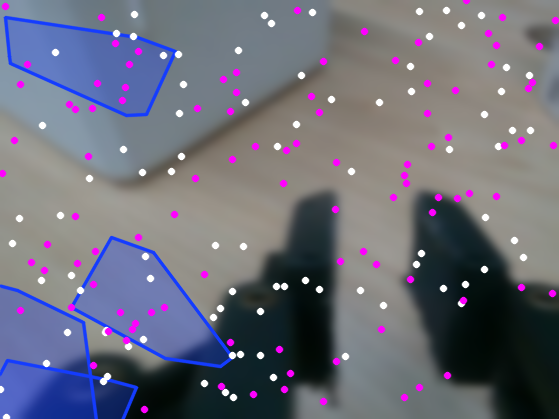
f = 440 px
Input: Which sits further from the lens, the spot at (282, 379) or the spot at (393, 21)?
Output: the spot at (393, 21)
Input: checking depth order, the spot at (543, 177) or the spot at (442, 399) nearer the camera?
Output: the spot at (442, 399)
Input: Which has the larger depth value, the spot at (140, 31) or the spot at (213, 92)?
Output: the spot at (213, 92)
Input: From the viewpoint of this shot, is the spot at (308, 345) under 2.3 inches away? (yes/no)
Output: no
